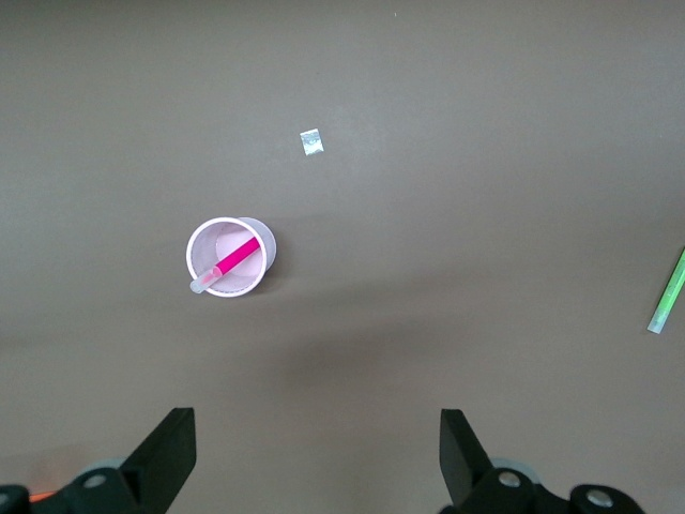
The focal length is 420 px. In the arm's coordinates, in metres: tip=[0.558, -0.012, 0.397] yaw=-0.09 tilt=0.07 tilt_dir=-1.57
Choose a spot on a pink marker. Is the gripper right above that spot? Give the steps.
Pink marker: pixel (250, 246)
Spot straight below the gripper: (336, 260)
Gap right in the picture ≈ -0.101 m
Gap up in the picture ≈ 0.028 m
Picture right, in the arm's axes = (cos(yaw), sin(yaw)) = (cos(-0.09), sin(-0.09)) = (0.996, -0.090)
Picture up, in the arm's axes = (-sin(yaw), cos(yaw)) = (0.090, 0.996)
Move = gap right × picture right + gap up × picture up = -0.101 × (0.996, -0.090) + 0.028 × (0.090, 0.996) = (-0.098, 0.037) m
New position = tip + move = (0.558, -0.012) + (-0.098, 0.037) = (0.460, 0.025) m
Length of the move = √((-0.098)² + 0.037²) = 0.105 m
Lined up (within 0.02 m)? 0.105 ≥ 0.02, so no
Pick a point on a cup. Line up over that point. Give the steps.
Cup: pixel (237, 284)
Spot straight below the gripper: (336, 260)
Gap right in the picture ≈ -0.121 m
Gap up in the picture ≈ -0.019 m
Picture right, in the arm's axes = (cos(yaw), sin(yaw)) = (cos(-0.09), sin(-0.09)) = (0.996, -0.090)
Picture up, in the arm's axes = (-sin(yaw), cos(yaw)) = (0.090, 0.996)
Move = gap right × picture right + gap up × picture up = -0.121 × (0.996, -0.090) + (-0.019) × (0.090, 0.996) = (-0.122, -0.008) m
New position = tip + move = (0.558, -0.012) + (-0.122, -0.008) = (0.436, -0.020) m
Length of the move = √((-0.122)² + (-0.008)²) = 0.122 m
Lined up before the move (within 0.02 m)? 0.122 ≥ 0.02, so no
